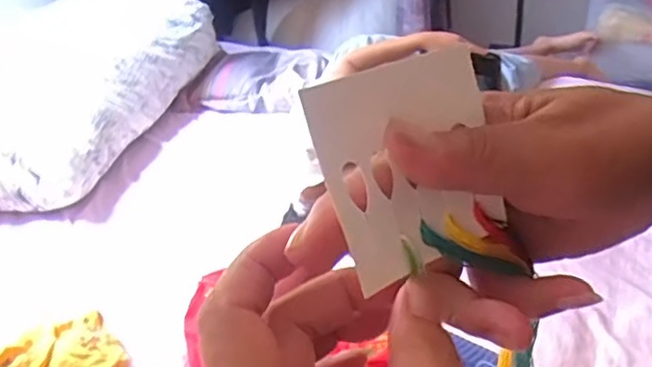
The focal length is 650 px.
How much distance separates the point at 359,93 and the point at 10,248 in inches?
50.86

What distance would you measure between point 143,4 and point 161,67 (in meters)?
0.25

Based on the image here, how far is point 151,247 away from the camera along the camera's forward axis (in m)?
1.38

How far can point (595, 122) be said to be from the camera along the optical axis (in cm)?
20.7

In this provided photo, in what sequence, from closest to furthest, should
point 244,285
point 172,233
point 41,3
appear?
point 244,285 → point 172,233 → point 41,3

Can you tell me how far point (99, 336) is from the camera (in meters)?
1.01

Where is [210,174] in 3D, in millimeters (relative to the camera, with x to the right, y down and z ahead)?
(-272, -21, 1543)

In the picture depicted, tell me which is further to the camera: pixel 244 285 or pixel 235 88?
pixel 235 88

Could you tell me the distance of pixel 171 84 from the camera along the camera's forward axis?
1.63 m

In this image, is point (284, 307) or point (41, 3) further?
point (41, 3)

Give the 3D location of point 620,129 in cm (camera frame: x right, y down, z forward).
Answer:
(9.3, -1.7, 20.7)

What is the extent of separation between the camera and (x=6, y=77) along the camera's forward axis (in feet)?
5.18

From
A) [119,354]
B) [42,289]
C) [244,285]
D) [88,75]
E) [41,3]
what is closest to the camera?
[244,285]

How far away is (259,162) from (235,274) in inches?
56.81

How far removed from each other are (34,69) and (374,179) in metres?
1.63

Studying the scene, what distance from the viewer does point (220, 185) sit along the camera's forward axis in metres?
1.54

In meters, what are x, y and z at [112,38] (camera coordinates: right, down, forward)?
(-0.558, -0.379, 1.709)

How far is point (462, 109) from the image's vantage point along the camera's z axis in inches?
8.42

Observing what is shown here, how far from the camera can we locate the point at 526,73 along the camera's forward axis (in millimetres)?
1574

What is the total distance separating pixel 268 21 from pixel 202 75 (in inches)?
25.16

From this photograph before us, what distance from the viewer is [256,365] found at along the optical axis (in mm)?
172

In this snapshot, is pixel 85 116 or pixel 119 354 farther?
pixel 85 116

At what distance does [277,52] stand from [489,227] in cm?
172.4
